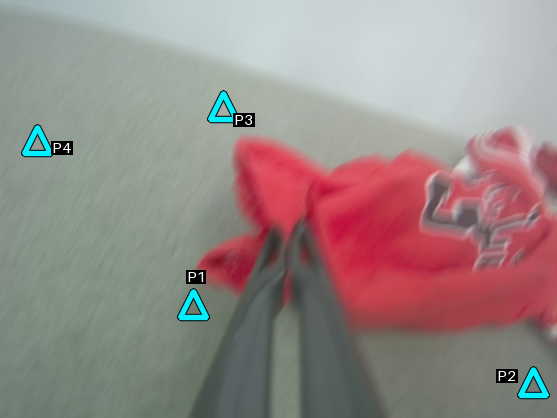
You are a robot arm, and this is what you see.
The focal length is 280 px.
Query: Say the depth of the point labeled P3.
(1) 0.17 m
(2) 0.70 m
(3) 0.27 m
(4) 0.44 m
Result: 3
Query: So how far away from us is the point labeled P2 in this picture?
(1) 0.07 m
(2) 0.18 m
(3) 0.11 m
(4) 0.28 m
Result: 2
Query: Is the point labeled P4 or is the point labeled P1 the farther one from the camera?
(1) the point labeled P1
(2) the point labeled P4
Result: 2
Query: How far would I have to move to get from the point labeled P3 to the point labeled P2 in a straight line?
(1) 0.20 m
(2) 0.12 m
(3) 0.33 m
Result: 3
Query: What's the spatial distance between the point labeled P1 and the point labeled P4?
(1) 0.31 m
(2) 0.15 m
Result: 2
